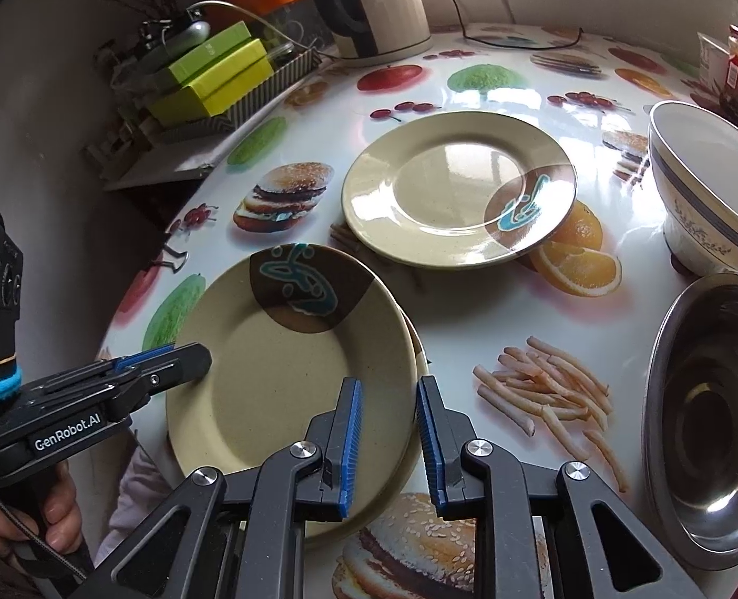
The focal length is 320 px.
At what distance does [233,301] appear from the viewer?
17.7cm

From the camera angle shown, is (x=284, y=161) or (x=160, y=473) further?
(x=284, y=161)

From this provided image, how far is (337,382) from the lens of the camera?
0.143 meters

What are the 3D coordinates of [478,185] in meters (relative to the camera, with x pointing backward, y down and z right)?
(-0.184, -0.071, 0.068)

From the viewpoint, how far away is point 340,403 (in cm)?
10.3

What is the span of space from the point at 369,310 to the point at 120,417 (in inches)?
4.64

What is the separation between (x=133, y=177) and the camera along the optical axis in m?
0.556

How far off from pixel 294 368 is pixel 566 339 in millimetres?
133

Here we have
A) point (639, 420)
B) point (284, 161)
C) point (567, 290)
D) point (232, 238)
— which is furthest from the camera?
point (284, 161)

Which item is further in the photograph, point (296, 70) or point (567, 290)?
point (296, 70)

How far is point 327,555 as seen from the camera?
0.379ft

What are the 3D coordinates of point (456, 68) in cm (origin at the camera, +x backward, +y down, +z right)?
(-29.9, -27.4, 9.9)

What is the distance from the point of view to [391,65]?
0.352 m

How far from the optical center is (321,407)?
0.459 feet

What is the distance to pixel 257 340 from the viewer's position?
16.9 centimetres

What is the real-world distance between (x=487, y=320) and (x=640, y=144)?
214 mm

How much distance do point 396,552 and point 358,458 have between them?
0.163ft
